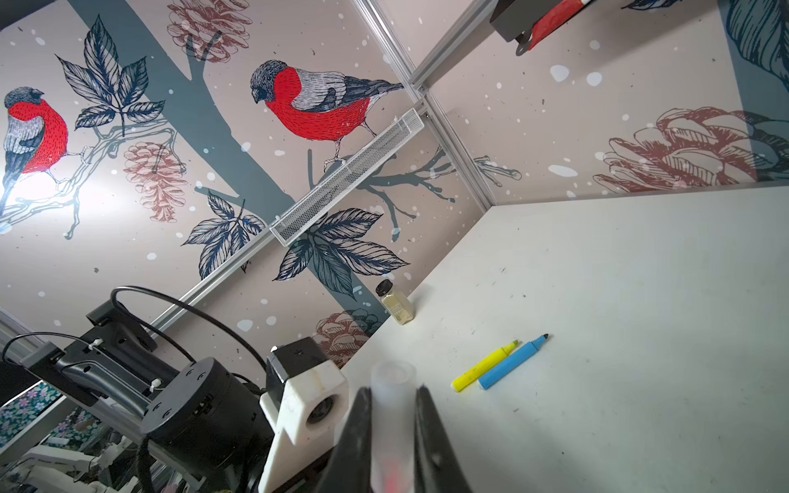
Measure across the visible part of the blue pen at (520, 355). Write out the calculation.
Actual size ≈ 12.0 cm
Edges: (479, 386), (548, 335)
Size in the image = √((548 - 479)² + (386 - 335)²) = 86 px
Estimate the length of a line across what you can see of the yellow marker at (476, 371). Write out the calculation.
Actual size ≈ 12.1 cm
Edges: (454, 388), (518, 341)
Size in the image = √((518 - 454)² + (388 - 341)²) = 79 px
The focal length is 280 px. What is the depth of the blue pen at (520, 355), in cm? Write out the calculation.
Depth = focal length · actual size / size in the image = 280 · 12.0 / 86 = 39.1 cm
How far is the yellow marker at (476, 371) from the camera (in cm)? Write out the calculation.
Depth = focal length · actual size / size in the image = 280 · 12.1 / 79 = 42.9 cm
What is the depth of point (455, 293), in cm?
63.8
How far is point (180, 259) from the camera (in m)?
0.643
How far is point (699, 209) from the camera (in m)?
0.401
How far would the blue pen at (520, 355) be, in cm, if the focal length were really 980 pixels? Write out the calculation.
Depth = focal length · actual size / size in the image = 980 · 12.0 / 86 = 136.7 cm
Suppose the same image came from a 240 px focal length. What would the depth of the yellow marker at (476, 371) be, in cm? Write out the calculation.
Depth = focal length · actual size / size in the image = 240 · 12.1 / 79 = 36.8 cm
